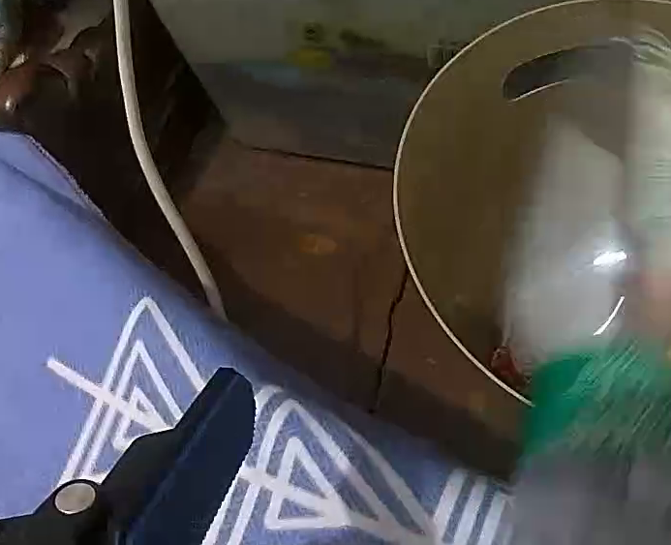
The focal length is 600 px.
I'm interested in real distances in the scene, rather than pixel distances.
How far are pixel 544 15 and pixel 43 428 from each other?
273mm

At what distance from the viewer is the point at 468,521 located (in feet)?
0.463

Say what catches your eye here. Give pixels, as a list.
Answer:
- blurred clear plastic bottle (621, 249)

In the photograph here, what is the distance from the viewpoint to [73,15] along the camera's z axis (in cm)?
45.4

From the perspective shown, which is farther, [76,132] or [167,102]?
[167,102]

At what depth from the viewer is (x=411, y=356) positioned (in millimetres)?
403

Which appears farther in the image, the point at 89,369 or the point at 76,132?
the point at 76,132

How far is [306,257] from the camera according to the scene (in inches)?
18.08

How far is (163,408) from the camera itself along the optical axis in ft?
0.601

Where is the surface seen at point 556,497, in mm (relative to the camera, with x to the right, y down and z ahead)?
(51, 56, 129)

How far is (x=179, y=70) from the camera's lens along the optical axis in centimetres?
49.3

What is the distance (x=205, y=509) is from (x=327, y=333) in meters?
0.335

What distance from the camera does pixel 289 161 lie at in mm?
502

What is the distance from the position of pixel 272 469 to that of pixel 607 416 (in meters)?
0.091

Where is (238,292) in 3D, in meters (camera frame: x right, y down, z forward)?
(-0.077, 0.016, 0.464)

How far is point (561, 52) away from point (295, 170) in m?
0.278

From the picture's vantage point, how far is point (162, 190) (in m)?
0.282

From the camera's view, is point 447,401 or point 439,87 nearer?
point 439,87
